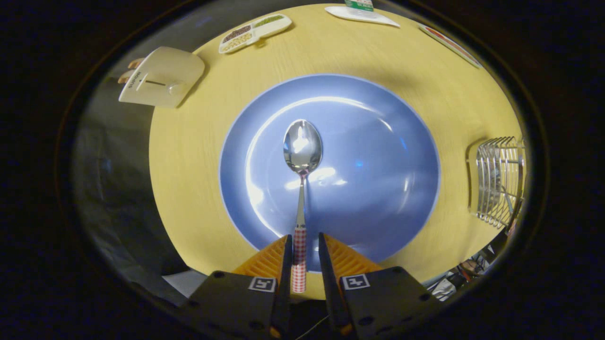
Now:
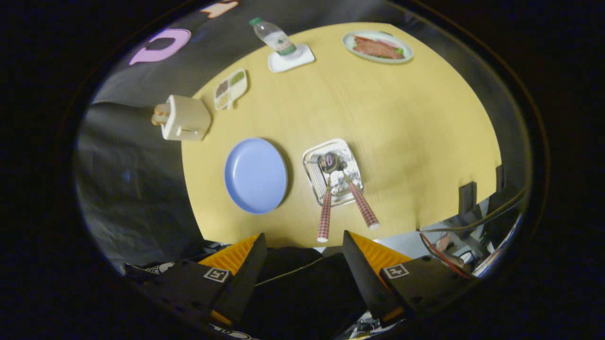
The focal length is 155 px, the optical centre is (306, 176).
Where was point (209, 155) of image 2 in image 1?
[187, 130]
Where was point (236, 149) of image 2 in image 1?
[261, 105]
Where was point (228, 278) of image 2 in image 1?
on the gripper
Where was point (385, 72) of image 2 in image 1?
out of view
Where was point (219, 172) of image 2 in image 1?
[202, 165]
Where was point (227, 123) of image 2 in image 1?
[236, 69]
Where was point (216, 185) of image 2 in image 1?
[196, 194]
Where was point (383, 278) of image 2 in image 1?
on the gripper
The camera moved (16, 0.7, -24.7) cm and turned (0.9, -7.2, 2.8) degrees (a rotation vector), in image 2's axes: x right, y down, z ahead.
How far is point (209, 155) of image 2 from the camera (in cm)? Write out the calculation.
Same point in image 1: (187, 130)
Lens distortion: too large to triangulate
Depth ≈ 47.6 cm
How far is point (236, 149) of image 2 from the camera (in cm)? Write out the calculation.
Same point in image 1: (261, 105)
Lens distortion: too large to triangulate
Depth ≈ 38.8 cm
